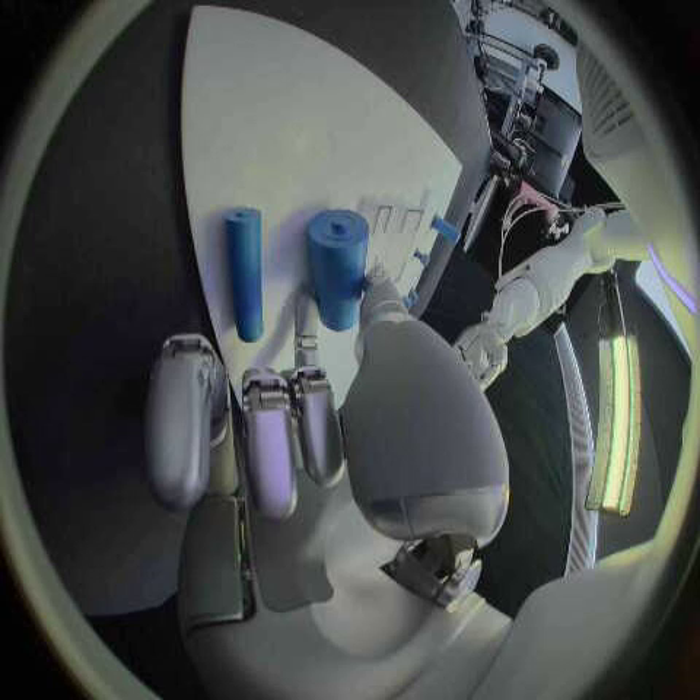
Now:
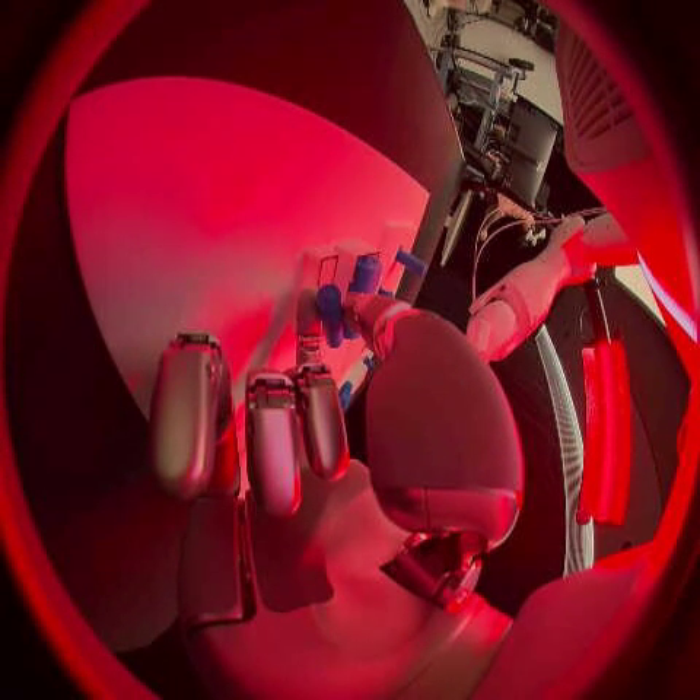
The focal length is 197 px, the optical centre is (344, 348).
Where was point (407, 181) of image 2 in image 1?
[445, 150]
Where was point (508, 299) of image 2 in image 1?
[532, 279]
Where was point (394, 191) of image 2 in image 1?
[435, 156]
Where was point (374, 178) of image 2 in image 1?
[422, 140]
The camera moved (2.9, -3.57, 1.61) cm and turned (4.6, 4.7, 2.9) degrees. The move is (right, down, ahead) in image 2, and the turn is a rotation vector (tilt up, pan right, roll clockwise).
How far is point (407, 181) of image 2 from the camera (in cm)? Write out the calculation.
Same point in image 1: (445, 150)
Lens distortion: too large to triangulate
Depth by eye ≈ 18.7 cm
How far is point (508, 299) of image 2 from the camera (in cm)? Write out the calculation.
Same point in image 1: (532, 279)
Lens distortion: too large to triangulate
Depth by eye ≈ 31.0 cm
